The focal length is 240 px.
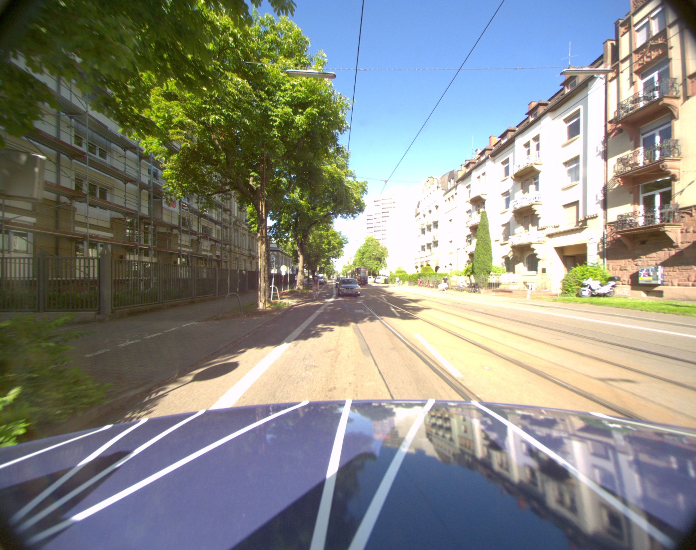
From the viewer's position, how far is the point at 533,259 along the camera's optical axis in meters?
23.4

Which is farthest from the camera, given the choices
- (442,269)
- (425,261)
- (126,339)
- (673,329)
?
(425,261)

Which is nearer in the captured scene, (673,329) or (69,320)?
(69,320)

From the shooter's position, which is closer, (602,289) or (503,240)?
(602,289)

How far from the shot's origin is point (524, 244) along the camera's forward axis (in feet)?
73.2

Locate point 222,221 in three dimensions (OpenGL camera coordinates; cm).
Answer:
(-1497, 664, -2889)

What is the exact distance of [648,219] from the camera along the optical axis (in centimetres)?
1684

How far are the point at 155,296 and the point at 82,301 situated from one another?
2.44 meters

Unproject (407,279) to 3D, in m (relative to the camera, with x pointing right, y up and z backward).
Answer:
(10.67, -0.34, -44.72)

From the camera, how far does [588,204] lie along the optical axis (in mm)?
17751

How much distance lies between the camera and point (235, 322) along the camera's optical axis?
8.92 meters

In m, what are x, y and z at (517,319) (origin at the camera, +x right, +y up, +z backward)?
(6.49, -1.62, -9.44)

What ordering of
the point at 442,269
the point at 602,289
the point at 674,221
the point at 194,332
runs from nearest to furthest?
the point at 194,332 → the point at 674,221 → the point at 602,289 → the point at 442,269

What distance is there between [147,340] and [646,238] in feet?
81.8

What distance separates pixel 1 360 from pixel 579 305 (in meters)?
18.8

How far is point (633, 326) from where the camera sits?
848 centimetres

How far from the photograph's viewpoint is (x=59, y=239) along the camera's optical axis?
1135 centimetres

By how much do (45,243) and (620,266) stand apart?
3205cm

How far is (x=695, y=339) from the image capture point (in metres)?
6.78

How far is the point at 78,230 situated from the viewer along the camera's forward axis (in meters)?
12.6

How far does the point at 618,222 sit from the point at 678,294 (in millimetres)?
4945

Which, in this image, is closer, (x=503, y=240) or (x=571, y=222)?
(x=571, y=222)

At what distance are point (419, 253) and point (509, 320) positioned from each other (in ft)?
154
